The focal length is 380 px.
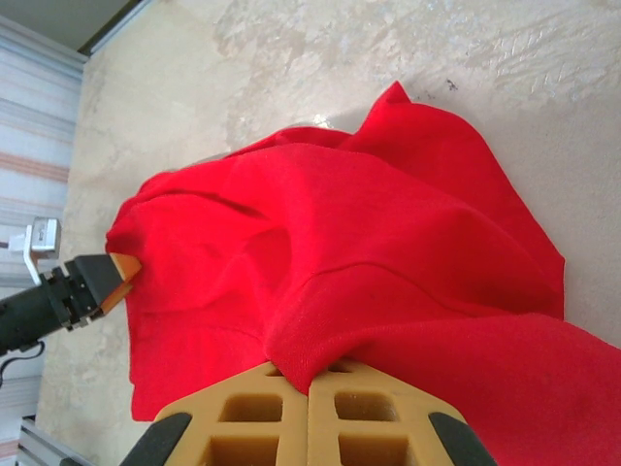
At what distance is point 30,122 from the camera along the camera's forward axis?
762 millimetres

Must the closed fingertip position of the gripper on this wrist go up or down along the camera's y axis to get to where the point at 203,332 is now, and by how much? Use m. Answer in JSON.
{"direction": "down", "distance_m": 0.070}

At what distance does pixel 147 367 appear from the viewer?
439mm

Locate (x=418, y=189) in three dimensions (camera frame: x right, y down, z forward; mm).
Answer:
(67, -25, 233)

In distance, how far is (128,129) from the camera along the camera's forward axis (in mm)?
609

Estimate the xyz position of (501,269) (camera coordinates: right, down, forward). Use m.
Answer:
(0.103, 0.021, 0.203)

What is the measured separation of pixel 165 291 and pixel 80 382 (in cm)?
28.9

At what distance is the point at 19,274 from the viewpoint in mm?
725

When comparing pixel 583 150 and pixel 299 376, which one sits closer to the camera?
pixel 299 376

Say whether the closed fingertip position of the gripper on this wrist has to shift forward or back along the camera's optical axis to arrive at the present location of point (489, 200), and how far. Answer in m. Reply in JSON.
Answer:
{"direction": "forward", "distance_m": 0.145}

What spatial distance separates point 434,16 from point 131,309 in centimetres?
45.1

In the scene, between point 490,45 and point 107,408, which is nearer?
point 490,45

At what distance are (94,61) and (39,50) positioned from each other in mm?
121

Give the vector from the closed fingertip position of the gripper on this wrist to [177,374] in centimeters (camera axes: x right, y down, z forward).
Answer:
(-14.0, 11.8, 30.9)

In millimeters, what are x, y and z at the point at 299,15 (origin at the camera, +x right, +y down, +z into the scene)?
(-9, -222, 392)

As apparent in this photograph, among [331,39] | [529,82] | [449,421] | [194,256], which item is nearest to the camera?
[449,421]

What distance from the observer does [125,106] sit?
2.071 feet

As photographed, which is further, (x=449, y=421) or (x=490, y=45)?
(x=490, y=45)

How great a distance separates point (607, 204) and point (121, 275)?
44.4 cm

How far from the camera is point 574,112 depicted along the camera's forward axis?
0.736 ft

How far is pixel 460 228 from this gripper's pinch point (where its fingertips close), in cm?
13.0

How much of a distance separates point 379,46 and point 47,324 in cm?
43.4

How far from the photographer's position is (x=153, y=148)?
21.45 inches

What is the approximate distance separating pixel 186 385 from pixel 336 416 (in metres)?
0.37

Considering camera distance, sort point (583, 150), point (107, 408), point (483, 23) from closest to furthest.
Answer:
1. point (583, 150)
2. point (483, 23)
3. point (107, 408)

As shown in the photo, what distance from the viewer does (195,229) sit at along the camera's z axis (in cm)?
40.1

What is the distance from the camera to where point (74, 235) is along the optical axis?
2.251 ft
